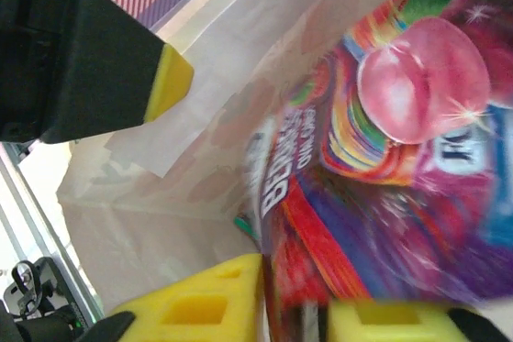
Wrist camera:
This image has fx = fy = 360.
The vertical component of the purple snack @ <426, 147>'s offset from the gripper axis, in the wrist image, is 1.5 inches up.
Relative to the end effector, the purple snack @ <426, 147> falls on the right.
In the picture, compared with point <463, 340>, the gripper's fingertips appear higher.
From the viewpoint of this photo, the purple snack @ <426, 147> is 2.9 inches away.
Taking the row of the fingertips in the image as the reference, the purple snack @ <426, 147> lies above it.
